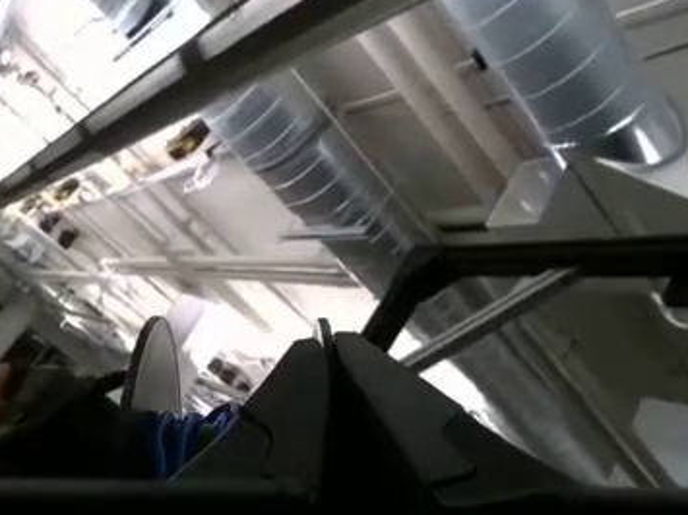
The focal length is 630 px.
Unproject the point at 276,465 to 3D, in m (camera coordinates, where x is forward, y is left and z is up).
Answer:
(0.062, 0.007, -0.021)

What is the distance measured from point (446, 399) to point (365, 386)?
10 millimetres

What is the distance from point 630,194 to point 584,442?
7.833 feet

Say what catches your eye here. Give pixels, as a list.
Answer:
- spool (157, 374)

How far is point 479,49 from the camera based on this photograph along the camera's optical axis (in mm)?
1631

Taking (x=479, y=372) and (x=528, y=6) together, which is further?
(x=479, y=372)

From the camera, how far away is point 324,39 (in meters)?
1.484

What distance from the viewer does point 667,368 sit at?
11.019ft

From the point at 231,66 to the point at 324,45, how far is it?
363 mm

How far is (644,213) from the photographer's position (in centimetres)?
177.0

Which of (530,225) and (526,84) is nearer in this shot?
(526,84)

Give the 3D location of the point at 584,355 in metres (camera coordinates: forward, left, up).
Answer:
(2.892, -1.036, -0.428)

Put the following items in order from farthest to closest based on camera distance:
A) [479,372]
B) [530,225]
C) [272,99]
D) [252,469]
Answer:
[479,372] > [272,99] > [530,225] > [252,469]

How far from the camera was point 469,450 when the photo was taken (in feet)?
0.220

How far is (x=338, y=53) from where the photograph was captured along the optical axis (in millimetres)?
2627

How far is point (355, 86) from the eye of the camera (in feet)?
9.012

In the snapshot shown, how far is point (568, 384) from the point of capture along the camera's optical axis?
293.2 centimetres

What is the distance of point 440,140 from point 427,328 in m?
1.046
